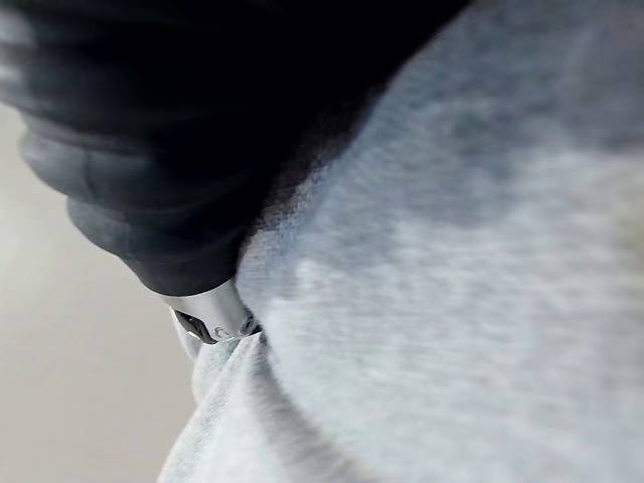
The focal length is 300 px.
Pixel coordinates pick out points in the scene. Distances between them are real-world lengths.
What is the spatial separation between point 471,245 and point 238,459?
67 millimetres

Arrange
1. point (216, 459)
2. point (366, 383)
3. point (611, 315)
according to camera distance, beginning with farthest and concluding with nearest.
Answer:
point (216, 459) → point (366, 383) → point (611, 315)

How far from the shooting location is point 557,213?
0.174 feet

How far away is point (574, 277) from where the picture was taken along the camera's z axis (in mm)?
33

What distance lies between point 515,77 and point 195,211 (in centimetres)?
6.9

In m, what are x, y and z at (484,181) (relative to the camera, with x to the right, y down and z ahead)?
(0.035, -0.015, 0.062)

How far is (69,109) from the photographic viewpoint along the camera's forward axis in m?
0.047

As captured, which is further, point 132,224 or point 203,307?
point 203,307

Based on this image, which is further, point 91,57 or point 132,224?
point 132,224

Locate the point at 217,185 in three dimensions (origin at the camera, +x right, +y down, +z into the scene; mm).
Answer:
(-19, -14, 61)

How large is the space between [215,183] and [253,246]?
19 mm

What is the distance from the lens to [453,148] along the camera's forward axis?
0.066 metres

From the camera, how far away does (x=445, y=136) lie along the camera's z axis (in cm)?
4.8

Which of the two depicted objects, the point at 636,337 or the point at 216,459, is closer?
the point at 636,337

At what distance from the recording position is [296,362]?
2.53 inches

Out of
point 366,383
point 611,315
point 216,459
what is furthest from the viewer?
point 216,459

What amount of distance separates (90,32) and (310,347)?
0.061m

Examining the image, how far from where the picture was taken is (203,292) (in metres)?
0.084

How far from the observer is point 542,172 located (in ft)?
0.180

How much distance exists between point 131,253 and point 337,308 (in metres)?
0.049

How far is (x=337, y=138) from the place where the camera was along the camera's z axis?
0.056m

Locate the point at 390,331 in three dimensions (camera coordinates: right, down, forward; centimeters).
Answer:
(1.2, 1.2, 4.8)

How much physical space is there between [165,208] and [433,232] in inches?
2.26
